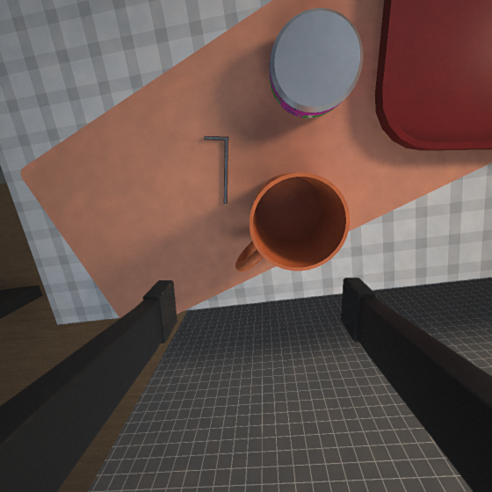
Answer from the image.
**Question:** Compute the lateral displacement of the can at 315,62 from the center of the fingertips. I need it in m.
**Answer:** 0.053 m to the right.

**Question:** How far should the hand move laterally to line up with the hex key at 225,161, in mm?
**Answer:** 35 mm to the left.

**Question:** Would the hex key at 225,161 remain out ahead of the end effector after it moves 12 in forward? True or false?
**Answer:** False.

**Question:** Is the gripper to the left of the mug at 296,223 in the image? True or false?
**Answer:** True.

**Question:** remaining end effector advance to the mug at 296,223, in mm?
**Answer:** 205 mm.

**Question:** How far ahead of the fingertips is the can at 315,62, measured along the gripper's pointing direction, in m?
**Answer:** 0.171 m.

